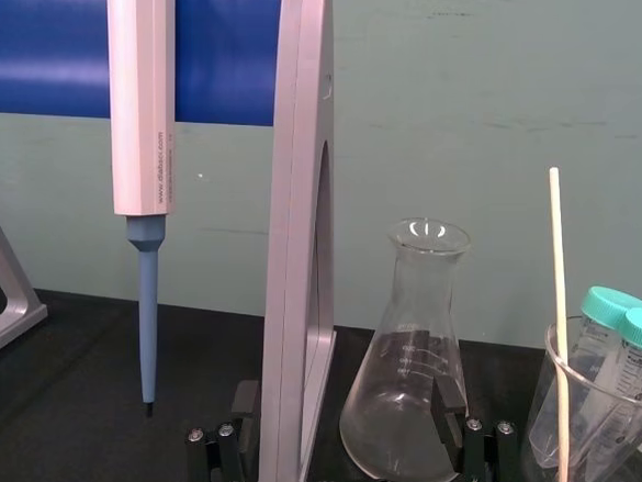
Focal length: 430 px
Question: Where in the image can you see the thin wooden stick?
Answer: [558, 302]

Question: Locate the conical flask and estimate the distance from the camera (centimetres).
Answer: [409, 389], 22.7 cm

